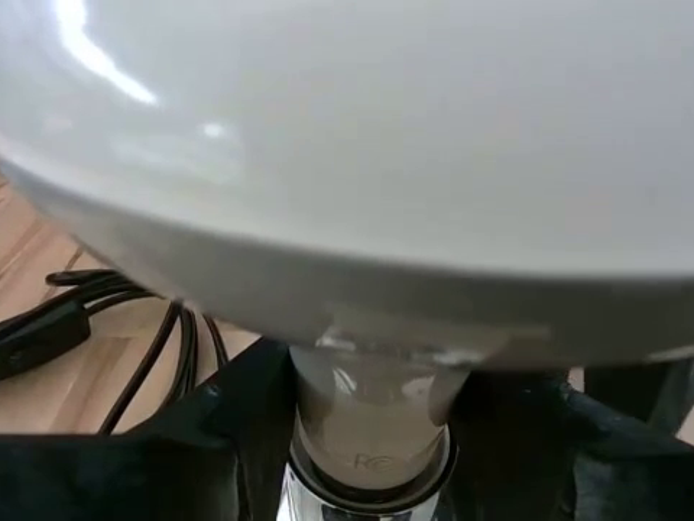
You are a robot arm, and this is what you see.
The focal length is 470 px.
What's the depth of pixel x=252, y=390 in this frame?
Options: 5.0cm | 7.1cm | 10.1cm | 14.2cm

7.1cm

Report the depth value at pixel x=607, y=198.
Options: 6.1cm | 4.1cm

4.1cm

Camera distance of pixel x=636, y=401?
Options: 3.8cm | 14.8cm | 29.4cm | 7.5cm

14.8cm

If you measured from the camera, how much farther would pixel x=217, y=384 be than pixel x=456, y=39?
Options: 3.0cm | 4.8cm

3.0cm

